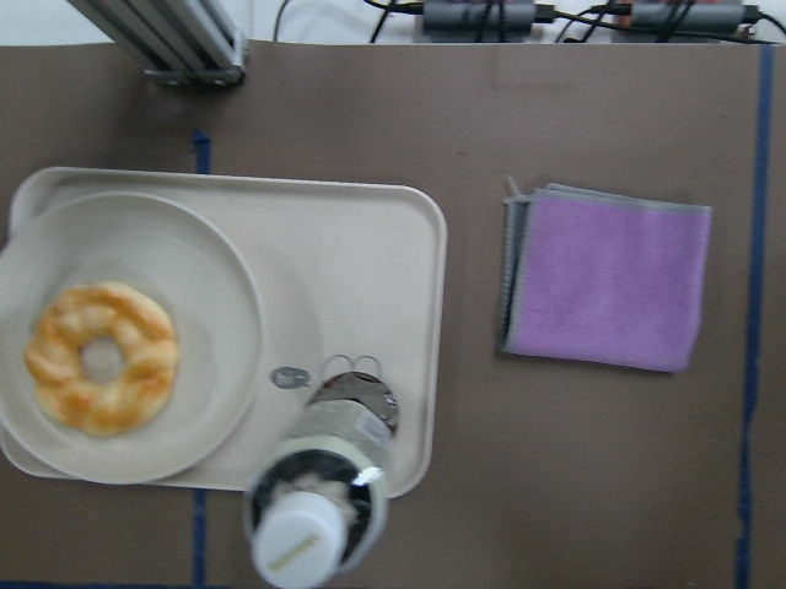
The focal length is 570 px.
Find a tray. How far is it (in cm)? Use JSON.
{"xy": [345, 258], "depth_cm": 40.6}
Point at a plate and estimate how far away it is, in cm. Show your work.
Position in the image: (145, 242)
Opposite edges: (132, 193), (132, 482)
Apparent span = 482 - 193 = 289 px
Physical span ≈ 19.7 cm
Distance = focal length · physical span / apparent span = 570 · 19.7 / 289 = 38.9 cm
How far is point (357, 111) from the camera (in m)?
0.405
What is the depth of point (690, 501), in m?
0.408
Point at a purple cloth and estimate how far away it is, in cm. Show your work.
Position in the image: (607, 285)
Opposite edges: (515, 267), (702, 290)
Apparent span = √((702 - 515)² + (290 - 267)²) = 188 px
Physical span ≈ 12.8 cm
Distance = focal length · physical span / apparent span = 570 · 12.8 / 188 = 38.8 cm
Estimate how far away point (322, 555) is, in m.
0.208
